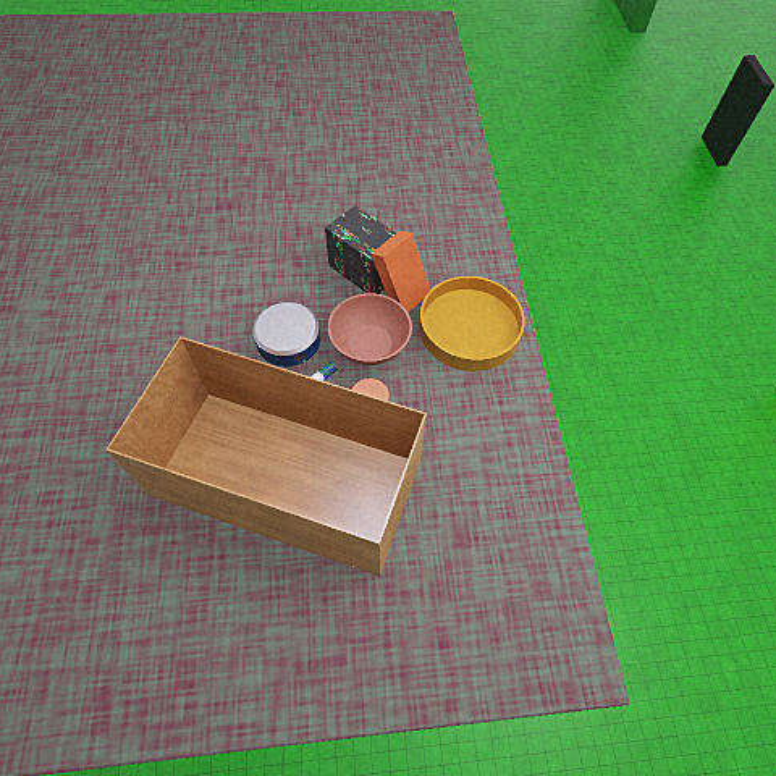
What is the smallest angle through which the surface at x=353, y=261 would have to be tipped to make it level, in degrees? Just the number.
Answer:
90
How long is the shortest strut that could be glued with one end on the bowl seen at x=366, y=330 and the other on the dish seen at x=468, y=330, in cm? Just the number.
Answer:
1.8
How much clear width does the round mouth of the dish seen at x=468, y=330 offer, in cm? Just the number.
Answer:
13.4
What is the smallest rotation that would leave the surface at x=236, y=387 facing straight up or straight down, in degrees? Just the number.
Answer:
90
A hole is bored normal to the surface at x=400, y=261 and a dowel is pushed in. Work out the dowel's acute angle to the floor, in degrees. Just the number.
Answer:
26
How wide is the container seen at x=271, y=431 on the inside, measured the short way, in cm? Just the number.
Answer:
14.0
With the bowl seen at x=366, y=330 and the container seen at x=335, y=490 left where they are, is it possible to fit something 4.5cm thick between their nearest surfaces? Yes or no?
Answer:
Yes
